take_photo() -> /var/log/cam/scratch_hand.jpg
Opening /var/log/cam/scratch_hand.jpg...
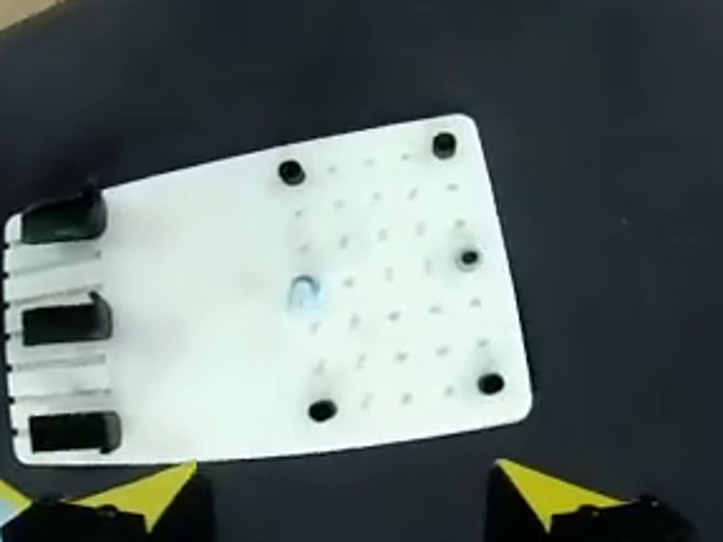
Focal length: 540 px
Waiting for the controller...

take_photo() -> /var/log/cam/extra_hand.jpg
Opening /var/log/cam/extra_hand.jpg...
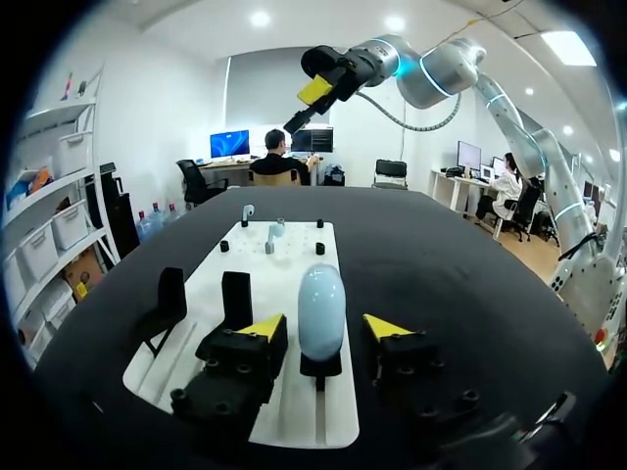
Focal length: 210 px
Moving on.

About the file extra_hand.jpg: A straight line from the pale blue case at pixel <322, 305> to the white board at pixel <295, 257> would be 151 mm long.
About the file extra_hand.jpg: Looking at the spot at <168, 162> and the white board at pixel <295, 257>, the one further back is the spot at <168, 162>.
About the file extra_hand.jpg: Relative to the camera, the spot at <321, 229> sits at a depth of 309 mm.
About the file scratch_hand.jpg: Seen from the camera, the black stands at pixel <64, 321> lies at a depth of 253 mm.
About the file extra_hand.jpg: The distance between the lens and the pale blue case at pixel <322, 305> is 88 mm.
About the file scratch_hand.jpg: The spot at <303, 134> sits 285 mm from the camera.
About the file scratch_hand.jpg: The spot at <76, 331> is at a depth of 254 mm.
